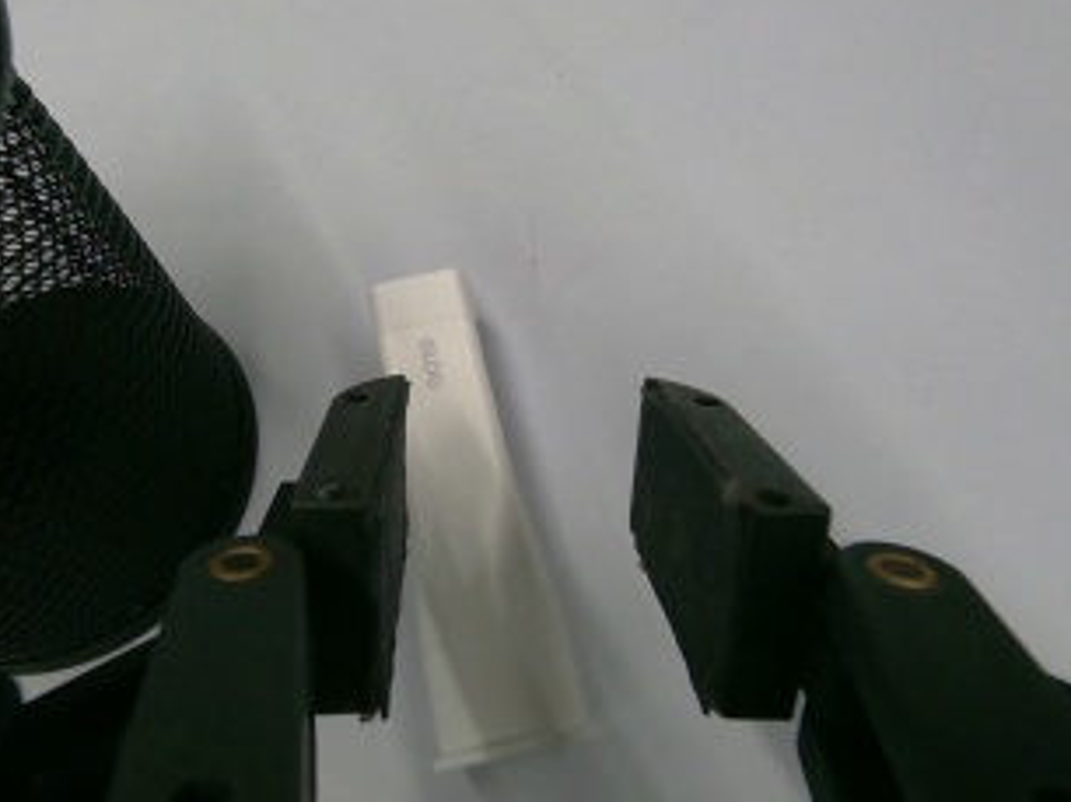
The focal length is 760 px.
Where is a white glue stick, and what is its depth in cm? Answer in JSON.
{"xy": [495, 653], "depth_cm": 11.8}
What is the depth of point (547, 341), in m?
0.166
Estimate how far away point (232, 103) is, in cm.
20.2
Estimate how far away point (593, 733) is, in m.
0.134
